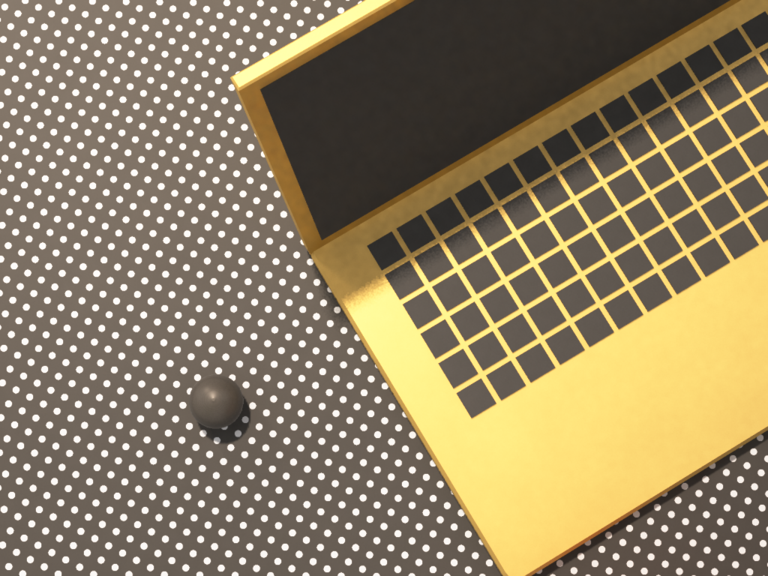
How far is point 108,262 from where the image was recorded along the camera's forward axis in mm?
868

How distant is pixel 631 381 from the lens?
33.45 inches

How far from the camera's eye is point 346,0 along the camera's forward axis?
2.923ft

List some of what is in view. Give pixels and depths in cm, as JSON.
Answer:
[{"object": "laptop", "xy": [540, 238], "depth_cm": 85.9}]

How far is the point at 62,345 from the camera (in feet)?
2.825

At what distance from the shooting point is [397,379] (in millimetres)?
848

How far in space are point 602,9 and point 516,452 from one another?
24.1cm

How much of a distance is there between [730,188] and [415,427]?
22.0cm

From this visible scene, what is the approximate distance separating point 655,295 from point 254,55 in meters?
0.264

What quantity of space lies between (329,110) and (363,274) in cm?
14.6

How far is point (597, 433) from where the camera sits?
33.28 inches

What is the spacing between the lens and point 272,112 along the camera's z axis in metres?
0.705

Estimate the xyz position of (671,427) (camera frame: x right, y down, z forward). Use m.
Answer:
(0.157, 0.076, 0.846)

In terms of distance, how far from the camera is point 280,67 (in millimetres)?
678

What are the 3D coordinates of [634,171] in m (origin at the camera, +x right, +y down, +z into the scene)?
(0.140, -0.065, 0.866)

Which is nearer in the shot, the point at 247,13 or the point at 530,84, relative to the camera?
the point at 530,84
